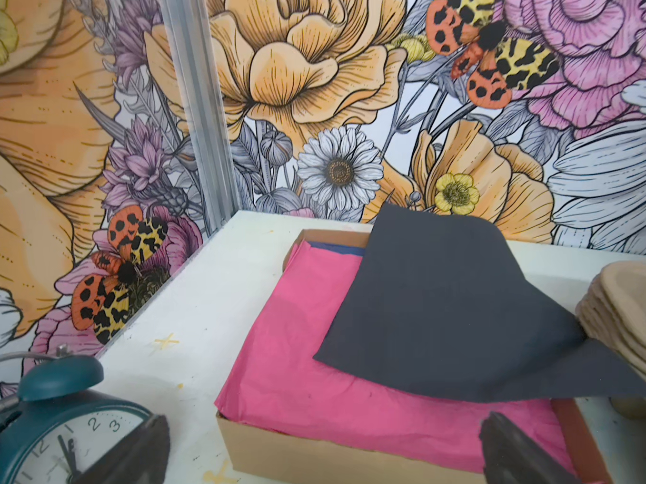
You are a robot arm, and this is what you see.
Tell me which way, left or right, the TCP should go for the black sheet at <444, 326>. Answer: right
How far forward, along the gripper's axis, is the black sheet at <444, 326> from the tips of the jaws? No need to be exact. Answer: 5 in
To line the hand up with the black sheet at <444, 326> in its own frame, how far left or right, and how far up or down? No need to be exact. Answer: 4 in right and 3 in down
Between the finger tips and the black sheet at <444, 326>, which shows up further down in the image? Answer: the finger tips
